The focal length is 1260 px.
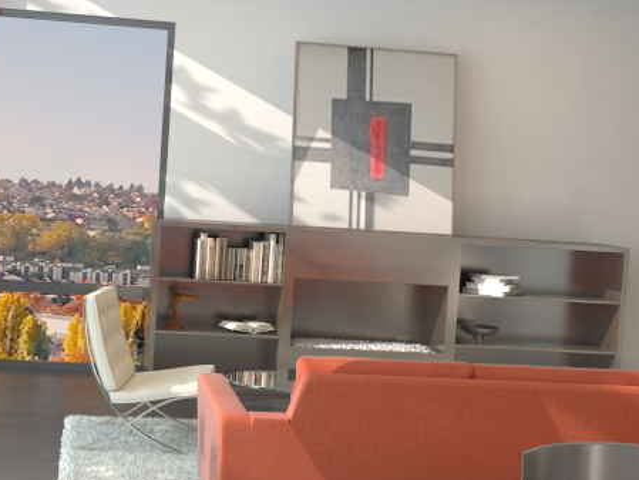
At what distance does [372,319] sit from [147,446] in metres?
2.60

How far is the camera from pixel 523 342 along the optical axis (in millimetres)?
9343

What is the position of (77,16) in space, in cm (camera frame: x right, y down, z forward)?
(-174, -161, 905)

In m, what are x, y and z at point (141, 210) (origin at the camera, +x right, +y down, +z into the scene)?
(-1.31, -0.22, 9.23)

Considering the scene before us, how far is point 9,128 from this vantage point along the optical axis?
9037 millimetres

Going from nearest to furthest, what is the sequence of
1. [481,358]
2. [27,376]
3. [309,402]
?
[309,402] < [27,376] < [481,358]

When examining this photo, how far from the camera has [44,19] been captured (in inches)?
355

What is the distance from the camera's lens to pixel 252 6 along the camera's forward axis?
9.22 m

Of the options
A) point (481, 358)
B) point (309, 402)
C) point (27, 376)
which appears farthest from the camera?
point (481, 358)

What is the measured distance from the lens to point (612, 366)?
919 cm

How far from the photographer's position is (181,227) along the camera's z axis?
9.06 meters

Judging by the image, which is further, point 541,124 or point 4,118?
point 541,124

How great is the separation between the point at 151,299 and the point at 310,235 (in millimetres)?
1176

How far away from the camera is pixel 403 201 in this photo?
916 cm

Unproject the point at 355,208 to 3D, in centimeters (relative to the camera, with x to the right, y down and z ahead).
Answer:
(25, -22, 909)

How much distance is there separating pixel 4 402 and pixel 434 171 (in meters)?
3.49

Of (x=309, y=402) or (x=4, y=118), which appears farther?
(x=4, y=118)

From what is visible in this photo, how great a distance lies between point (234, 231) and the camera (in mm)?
9135

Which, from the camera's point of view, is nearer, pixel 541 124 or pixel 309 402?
pixel 309 402

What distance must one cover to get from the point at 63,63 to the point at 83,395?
2.47 metres

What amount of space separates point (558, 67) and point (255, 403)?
3533 millimetres

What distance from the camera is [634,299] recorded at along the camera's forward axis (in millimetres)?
9865

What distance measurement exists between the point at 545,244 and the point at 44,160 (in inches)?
144
